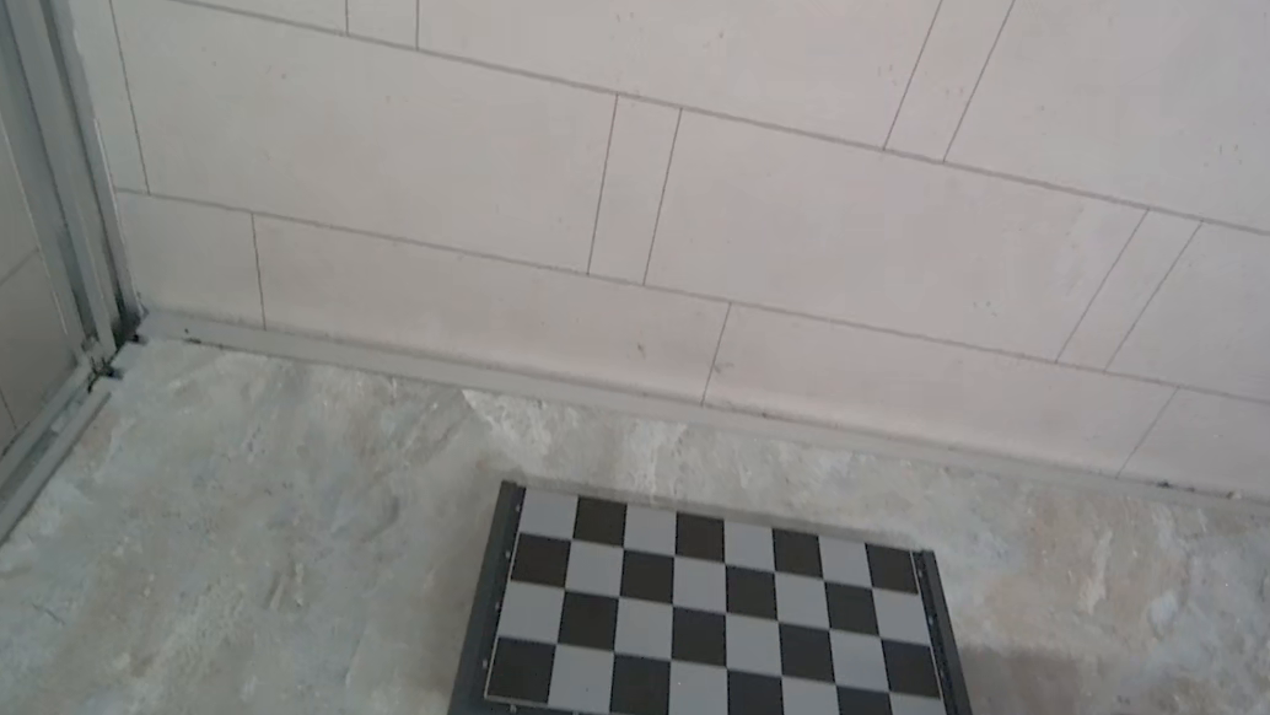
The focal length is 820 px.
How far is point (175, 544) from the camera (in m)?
0.418
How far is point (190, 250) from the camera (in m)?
0.526
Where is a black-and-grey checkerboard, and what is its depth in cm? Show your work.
Location: (682, 619)
Opposite edges: (501, 593), (933, 654)
Apparent size = √((933 − 501)² + (654 − 593)²) = 436 px
Actual size ≈ 21.7 cm
Depth = focal length × actual size / apparent size = 820 × 21.7 / 436 = 40.8 cm
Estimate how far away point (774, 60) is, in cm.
44.8
